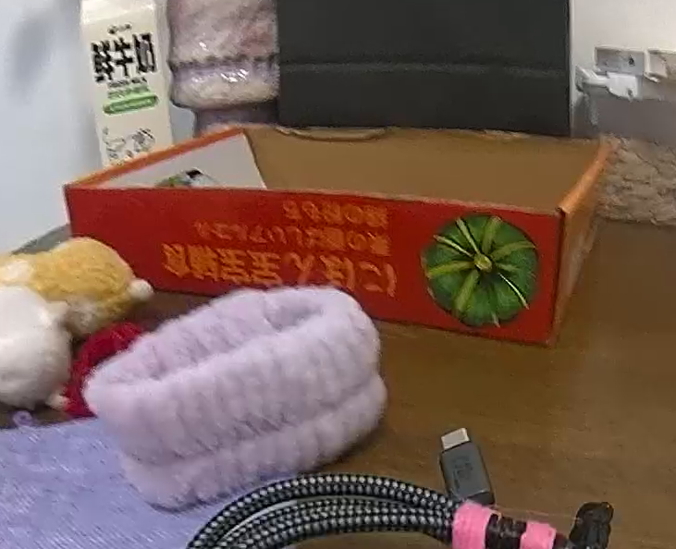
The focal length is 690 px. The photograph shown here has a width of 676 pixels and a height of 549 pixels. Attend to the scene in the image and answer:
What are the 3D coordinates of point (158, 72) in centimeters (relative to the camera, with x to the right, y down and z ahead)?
(-16.6, -19.5, 61.6)

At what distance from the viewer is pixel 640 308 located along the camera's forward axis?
0.377 m

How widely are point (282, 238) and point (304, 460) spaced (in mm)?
167

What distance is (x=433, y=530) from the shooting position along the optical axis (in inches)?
5.69

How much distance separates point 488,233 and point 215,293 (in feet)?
0.572

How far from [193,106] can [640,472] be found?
523 millimetres

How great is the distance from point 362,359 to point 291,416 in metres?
0.031

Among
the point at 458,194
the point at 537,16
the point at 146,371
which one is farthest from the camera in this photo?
the point at 458,194

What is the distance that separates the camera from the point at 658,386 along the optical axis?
0.957ft

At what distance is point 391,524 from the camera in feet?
0.480

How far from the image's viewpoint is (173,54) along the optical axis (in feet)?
2.036

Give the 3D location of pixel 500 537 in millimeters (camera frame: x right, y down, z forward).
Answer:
(35, 55, 136)

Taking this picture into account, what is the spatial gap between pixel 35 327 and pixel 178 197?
130 mm

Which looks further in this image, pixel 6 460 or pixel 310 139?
pixel 310 139

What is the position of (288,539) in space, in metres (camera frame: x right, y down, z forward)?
(-0.011, 0.058, 0.142)

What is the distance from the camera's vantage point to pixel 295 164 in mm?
617

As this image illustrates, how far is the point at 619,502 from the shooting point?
219 mm

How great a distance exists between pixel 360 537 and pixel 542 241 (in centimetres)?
16.8

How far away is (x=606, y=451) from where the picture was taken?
247 millimetres

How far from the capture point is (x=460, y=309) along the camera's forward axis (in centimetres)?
34.4

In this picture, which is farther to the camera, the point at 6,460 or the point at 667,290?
the point at 667,290

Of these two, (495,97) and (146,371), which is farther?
(495,97)

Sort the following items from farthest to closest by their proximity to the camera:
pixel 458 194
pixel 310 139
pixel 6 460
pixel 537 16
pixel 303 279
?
pixel 310 139
pixel 458 194
pixel 537 16
pixel 303 279
pixel 6 460
